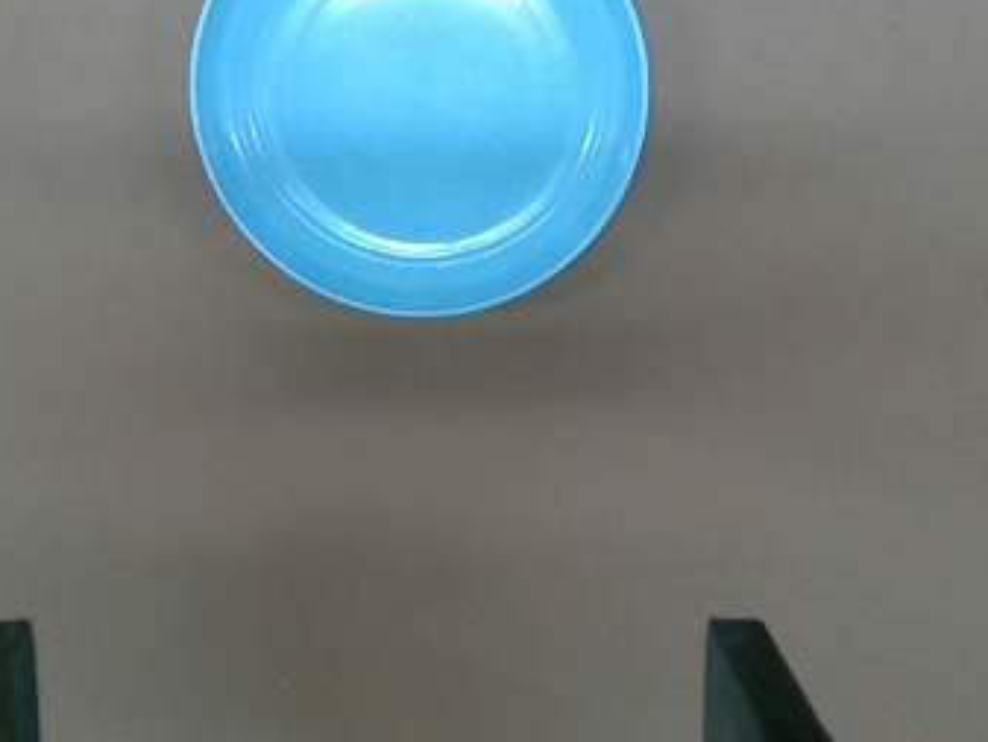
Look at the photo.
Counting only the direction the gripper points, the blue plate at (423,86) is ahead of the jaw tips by 35.5 centimetres.
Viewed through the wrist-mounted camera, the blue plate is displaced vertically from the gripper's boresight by 8.9 centimetres up.
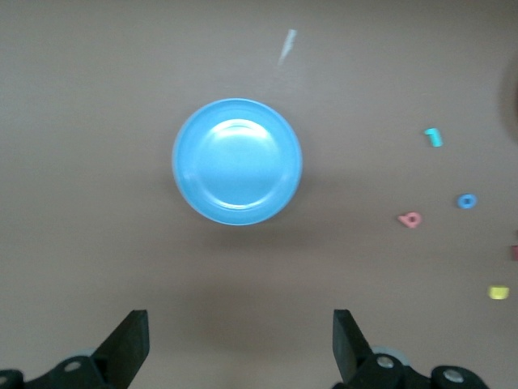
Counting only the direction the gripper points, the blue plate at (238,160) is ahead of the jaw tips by 35.3 centimetres.
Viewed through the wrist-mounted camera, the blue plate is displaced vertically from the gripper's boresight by 9.2 centimetres up.
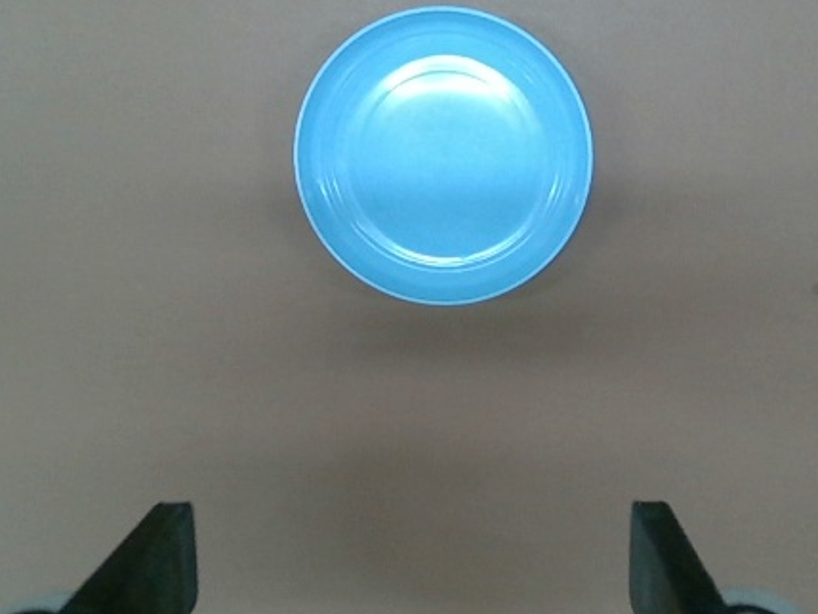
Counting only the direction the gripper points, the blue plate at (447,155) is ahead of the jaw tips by 35.5 centimetres.
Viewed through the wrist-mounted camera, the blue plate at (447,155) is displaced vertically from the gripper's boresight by 8.9 centimetres up.
